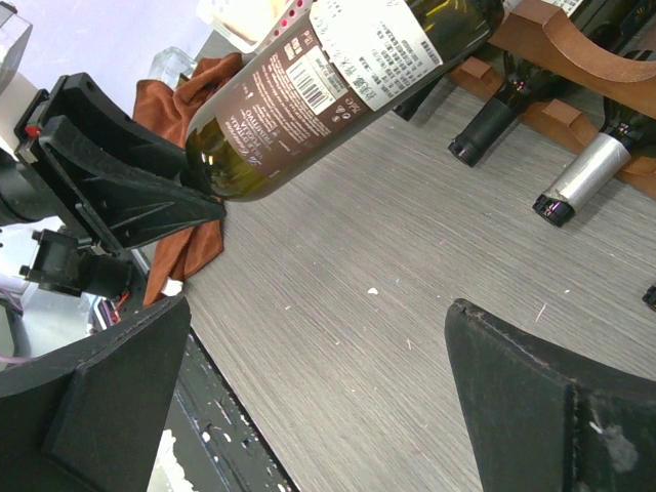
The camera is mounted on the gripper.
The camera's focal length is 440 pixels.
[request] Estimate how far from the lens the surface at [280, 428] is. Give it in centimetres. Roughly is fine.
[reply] ~45 centimetres.
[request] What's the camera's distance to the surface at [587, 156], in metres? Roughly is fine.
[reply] ~0.32 metres.
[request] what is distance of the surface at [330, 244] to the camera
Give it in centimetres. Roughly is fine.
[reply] ~49 centimetres.
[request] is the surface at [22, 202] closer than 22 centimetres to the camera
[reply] No.
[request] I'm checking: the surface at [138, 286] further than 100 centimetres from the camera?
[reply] No.
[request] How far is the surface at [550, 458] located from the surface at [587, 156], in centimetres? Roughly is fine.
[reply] ~30 centimetres.
